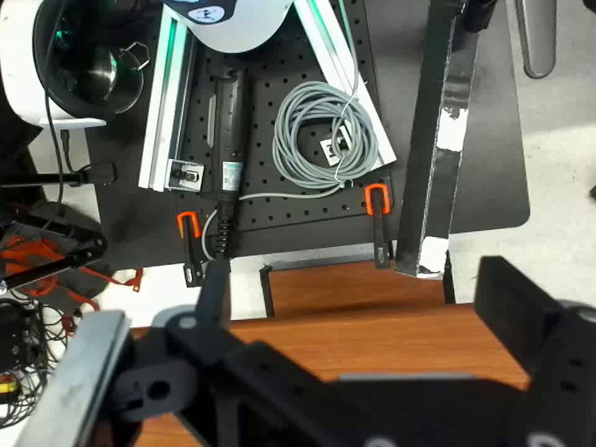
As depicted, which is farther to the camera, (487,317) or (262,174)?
(262,174)

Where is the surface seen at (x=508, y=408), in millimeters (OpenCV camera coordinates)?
(40, 35, 89)

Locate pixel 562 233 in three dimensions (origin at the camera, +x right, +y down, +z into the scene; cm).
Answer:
(68.9, 2.5, 121.9)

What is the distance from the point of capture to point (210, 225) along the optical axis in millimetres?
658

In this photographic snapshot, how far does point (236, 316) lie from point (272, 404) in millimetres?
1417

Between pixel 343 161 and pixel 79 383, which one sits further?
pixel 343 161

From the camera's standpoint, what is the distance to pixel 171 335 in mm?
108

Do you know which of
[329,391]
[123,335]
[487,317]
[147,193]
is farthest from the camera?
[147,193]

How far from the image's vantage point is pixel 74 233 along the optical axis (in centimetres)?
63.5

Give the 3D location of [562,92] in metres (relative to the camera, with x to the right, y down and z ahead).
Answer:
(0.671, -0.334, 1.192)

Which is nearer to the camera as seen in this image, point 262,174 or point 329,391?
point 329,391

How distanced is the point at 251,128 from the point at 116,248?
0.976 feet

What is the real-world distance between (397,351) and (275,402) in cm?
53.1

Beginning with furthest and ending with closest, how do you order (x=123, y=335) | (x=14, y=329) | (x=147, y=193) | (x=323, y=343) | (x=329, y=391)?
1. (x=14, y=329)
2. (x=147, y=193)
3. (x=323, y=343)
4. (x=123, y=335)
5. (x=329, y=391)

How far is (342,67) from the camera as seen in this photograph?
22.54 inches

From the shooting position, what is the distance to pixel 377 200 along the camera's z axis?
590 mm

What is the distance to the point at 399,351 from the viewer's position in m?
0.578

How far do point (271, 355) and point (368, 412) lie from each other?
2.4cm

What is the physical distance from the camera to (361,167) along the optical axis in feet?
1.861

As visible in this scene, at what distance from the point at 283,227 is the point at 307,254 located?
73.6 centimetres

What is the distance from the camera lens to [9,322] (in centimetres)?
150.1

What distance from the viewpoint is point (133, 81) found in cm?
68.8

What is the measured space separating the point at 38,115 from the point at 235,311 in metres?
1.003
